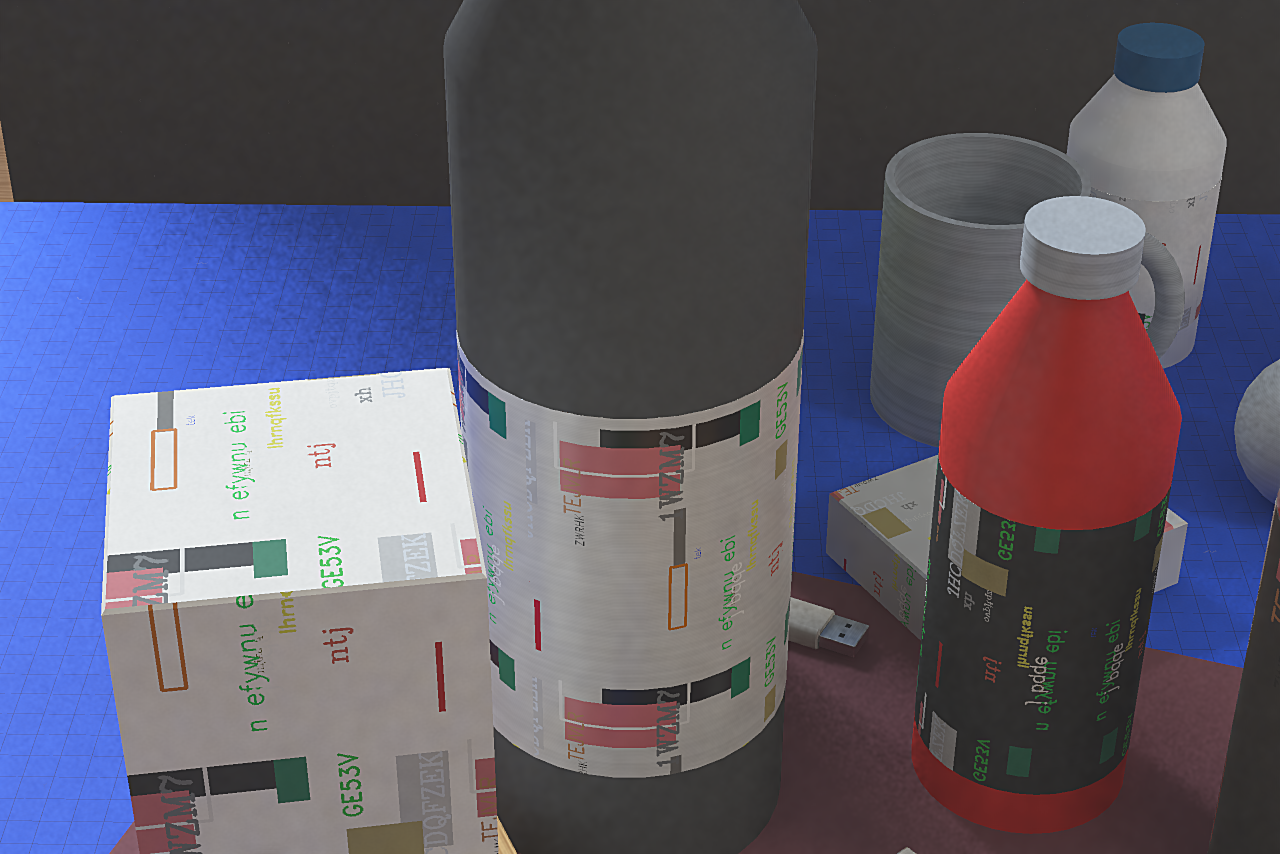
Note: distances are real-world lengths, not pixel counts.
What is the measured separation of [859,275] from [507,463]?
37.1 cm

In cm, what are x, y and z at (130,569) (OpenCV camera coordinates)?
(-9.7, 2.7, 44.2)

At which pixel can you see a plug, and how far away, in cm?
(824, 629), 72.3 cm

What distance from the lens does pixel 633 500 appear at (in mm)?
567

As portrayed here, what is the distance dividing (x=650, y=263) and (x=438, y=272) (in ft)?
1.31

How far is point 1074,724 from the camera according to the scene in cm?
63.6

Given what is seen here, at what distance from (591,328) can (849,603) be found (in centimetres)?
23.2

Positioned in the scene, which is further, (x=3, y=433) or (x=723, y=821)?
(x=3, y=433)

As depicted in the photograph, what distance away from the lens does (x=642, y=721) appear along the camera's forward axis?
0.61m

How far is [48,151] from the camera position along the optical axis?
44.49 inches

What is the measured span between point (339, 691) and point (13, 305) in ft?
1.62

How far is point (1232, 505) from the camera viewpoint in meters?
0.79

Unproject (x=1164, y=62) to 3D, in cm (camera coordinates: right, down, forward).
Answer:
(18.2, -12.6, 80.6)

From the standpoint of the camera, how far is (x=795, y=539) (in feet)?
2.54

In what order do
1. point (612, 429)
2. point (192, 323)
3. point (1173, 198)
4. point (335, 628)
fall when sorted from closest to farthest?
point (335, 628)
point (612, 429)
point (1173, 198)
point (192, 323)

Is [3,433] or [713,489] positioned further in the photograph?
[3,433]

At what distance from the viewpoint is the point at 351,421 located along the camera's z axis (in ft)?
1.59

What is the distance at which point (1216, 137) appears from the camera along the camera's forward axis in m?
0.82
